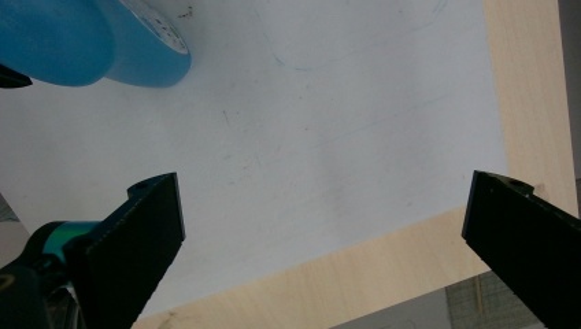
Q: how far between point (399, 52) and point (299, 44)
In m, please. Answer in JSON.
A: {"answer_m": 0.097}
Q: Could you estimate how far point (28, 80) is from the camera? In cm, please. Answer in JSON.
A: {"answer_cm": 16.2}
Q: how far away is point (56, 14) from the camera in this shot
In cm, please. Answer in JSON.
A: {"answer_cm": 11.6}
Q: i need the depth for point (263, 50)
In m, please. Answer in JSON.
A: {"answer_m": 0.278}
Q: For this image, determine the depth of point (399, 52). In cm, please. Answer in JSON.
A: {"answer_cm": 28.7}
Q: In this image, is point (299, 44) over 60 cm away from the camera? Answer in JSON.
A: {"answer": false}
